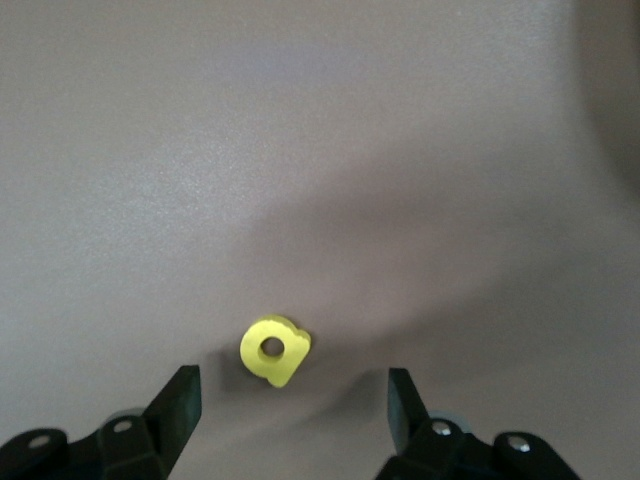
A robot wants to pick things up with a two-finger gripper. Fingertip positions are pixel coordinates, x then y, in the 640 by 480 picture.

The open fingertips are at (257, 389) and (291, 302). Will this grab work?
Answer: Yes

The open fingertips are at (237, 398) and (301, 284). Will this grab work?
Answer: Yes

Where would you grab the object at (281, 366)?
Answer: [[225, 315], [322, 375]]

